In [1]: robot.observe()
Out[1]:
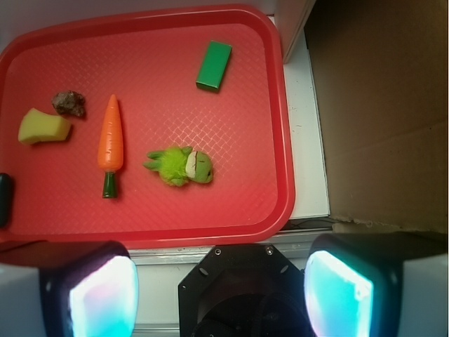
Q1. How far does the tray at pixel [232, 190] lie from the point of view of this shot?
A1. about 0.27 meters

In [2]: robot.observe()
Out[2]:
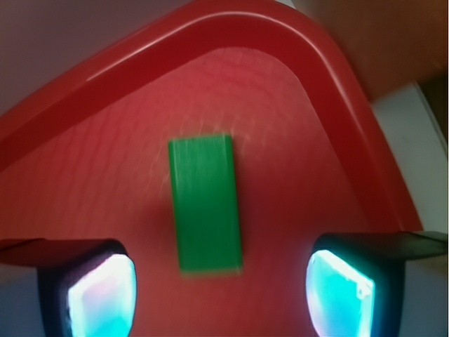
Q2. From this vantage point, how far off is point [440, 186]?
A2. about 0.14 meters

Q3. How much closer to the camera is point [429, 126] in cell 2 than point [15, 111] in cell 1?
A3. 0.14 meters

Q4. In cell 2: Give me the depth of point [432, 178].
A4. about 0.14 meters

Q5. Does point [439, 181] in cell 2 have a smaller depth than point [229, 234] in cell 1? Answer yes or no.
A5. yes

